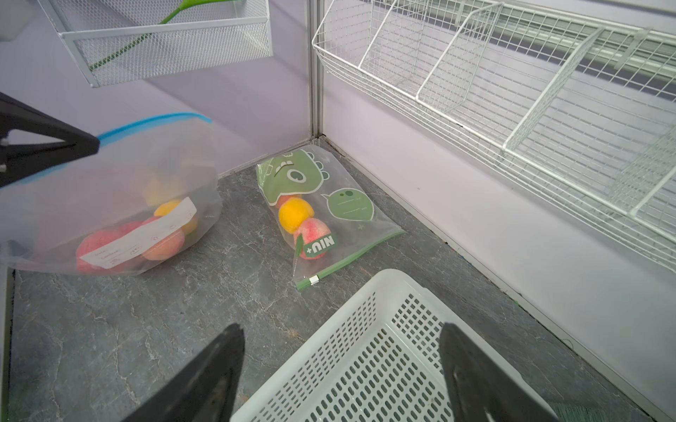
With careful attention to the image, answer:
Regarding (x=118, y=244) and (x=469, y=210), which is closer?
(x=118, y=244)

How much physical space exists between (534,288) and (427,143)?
0.328 m

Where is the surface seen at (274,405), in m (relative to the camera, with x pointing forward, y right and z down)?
(0.279, -0.077, 0.220)

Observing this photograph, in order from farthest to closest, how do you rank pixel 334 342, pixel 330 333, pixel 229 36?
pixel 229 36, pixel 334 342, pixel 330 333

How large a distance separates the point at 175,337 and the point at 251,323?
11.9cm

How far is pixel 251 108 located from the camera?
2.050 feet

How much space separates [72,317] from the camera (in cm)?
39.2

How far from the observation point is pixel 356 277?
47.1 cm

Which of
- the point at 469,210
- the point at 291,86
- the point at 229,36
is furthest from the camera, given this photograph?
the point at 291,86

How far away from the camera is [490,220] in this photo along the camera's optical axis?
0.465 m

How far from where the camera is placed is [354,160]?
0.715m

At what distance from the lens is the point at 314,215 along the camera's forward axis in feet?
1.601

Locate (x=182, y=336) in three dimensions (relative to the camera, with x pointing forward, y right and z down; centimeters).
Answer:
(38.5, -25.6, 19.9)

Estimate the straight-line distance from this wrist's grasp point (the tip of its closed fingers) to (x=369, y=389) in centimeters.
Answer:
33.5

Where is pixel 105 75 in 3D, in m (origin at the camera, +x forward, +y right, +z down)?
(0.314, -0.312, -0.161)

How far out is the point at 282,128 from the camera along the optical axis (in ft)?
2.346

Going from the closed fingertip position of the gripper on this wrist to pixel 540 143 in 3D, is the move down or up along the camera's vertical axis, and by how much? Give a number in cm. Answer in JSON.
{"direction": "up", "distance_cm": 13.7}

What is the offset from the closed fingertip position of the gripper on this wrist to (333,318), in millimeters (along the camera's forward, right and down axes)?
(221, -8, 91)

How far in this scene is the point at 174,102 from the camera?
1.681ft

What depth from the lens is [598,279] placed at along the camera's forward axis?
36.4 cm

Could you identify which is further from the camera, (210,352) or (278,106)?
(278,106)

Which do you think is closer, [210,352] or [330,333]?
[210,352]

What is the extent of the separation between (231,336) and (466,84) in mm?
461

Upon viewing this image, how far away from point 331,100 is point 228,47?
0.349 meters

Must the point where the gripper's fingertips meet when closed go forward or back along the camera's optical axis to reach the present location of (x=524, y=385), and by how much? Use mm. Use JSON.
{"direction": "forward", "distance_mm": 187}

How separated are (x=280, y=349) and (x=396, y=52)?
542 mm

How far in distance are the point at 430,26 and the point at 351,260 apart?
1.334 feet
